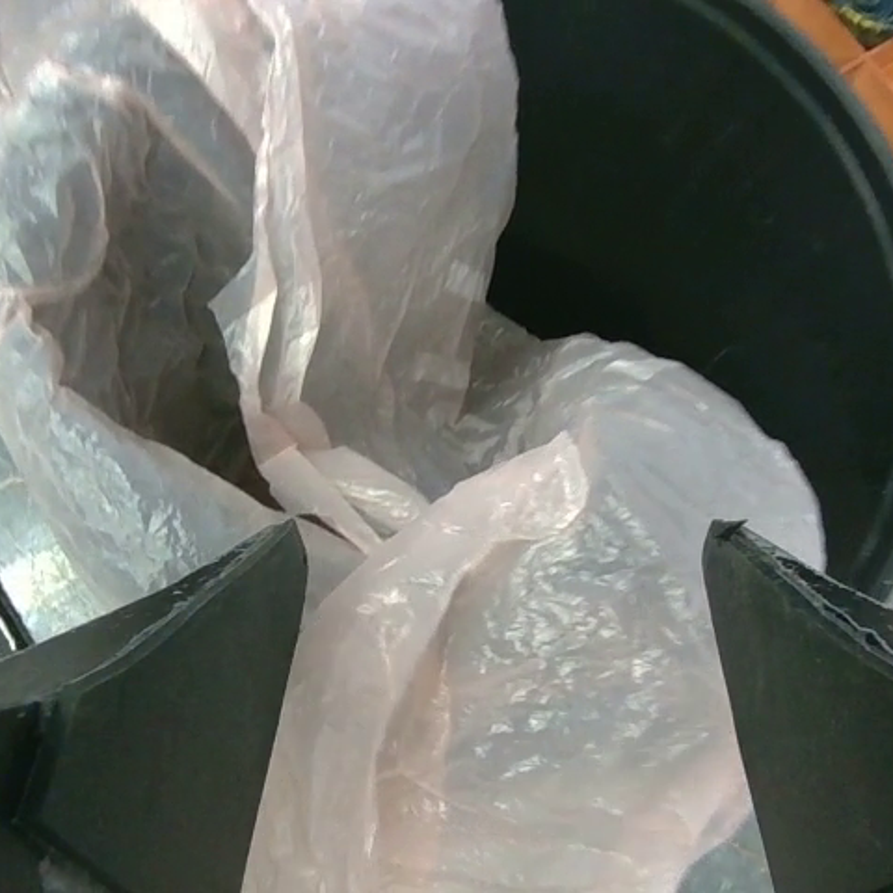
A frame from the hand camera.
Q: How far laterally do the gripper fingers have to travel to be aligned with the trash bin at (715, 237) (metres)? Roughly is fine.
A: right by 0.07
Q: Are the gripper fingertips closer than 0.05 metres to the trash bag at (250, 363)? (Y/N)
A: N
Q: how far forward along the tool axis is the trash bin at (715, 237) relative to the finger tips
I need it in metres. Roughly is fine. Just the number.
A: 0.16
